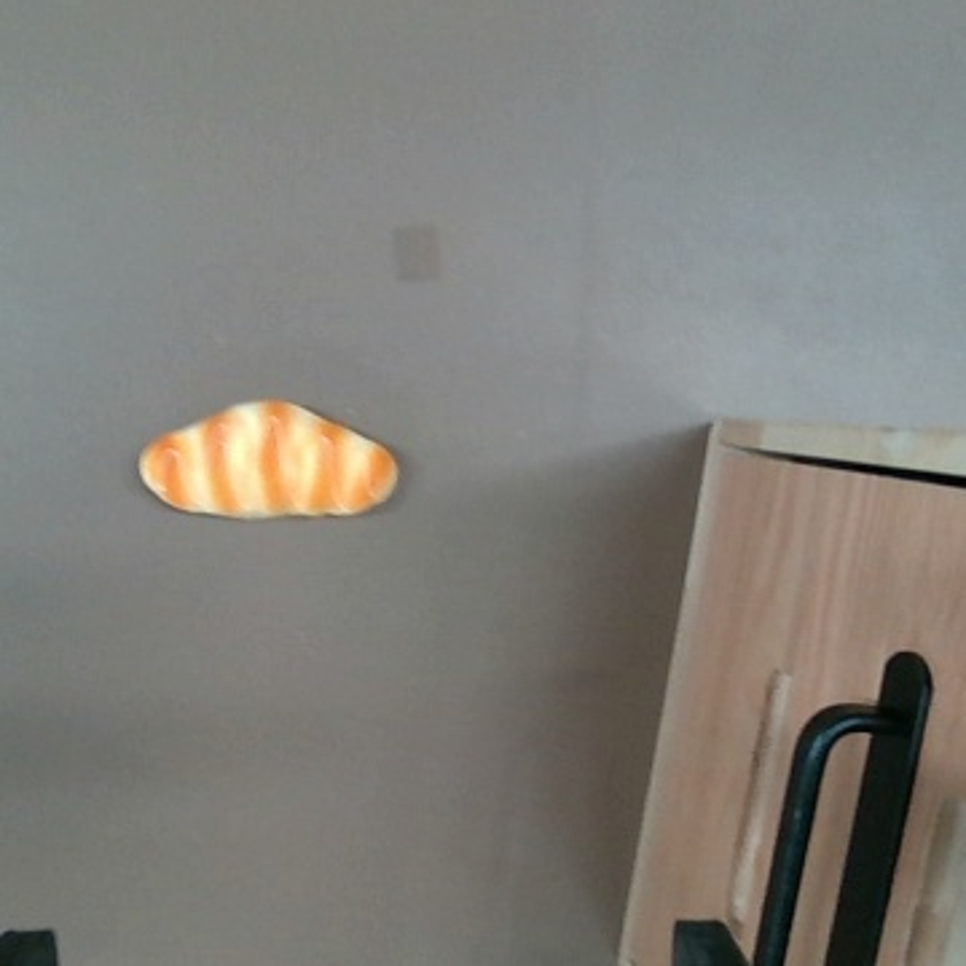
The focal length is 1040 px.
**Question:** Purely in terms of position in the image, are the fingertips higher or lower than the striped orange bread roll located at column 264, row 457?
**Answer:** lower

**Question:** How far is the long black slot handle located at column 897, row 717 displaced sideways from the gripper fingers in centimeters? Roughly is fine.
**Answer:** right 17 cm

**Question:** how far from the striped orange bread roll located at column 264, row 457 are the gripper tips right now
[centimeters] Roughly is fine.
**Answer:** 41 cm

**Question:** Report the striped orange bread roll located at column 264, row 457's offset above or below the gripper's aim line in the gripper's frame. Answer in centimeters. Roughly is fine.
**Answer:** up 4 cm

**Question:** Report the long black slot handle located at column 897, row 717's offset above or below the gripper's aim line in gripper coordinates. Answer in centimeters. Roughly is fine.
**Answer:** down 3 cm

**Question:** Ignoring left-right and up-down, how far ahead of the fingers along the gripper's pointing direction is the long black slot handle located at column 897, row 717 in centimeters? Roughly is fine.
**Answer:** 18 cm

